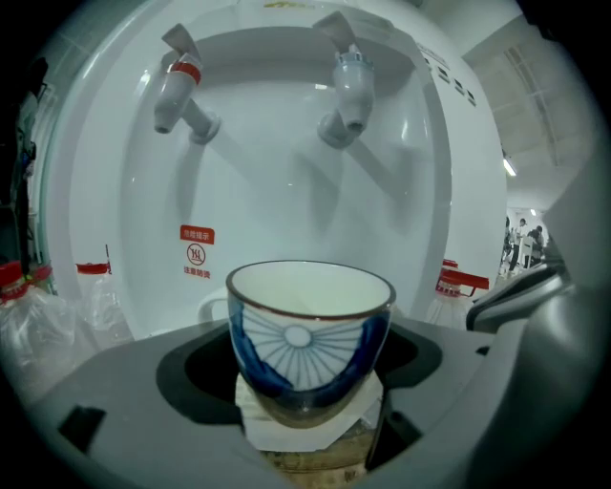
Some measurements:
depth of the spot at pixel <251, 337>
Somewhere near 53 mm.
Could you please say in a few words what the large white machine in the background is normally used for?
Dispensing drinking water
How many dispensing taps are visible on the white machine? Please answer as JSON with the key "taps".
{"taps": 2}
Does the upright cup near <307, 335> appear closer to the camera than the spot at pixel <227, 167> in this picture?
yes
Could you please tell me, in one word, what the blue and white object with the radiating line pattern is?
Cup
